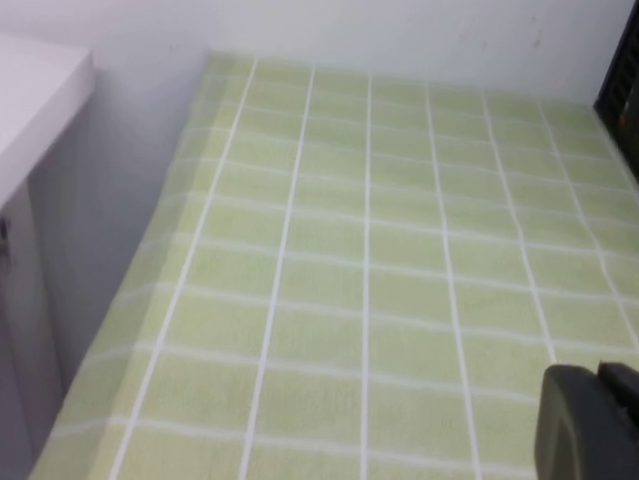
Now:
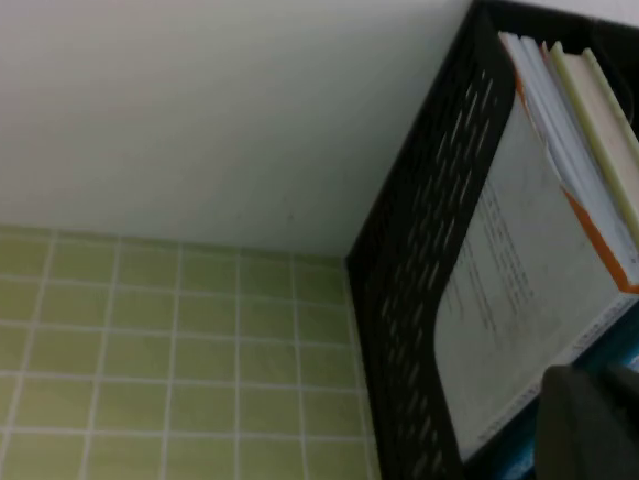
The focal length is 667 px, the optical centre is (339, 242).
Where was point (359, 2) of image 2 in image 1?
out of view
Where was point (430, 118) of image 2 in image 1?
out of view
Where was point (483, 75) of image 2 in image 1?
out of view
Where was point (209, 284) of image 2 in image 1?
[458, 108]
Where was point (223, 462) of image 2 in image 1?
[502, 220]
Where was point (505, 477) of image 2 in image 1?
out of view
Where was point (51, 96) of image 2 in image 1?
out of view
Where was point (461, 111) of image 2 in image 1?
out of view
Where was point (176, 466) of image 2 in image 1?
[455, 216]
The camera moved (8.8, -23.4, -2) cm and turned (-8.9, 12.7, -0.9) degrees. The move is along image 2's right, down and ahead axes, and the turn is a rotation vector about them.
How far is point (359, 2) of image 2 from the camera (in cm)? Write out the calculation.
Match in image 1: out of view, so can't triangulate
Depth ≈ 44.0 cm
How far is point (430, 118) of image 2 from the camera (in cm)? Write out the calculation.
Match in image 1: out of view, so can't triangulate
Depth ≈ 50.2 cm
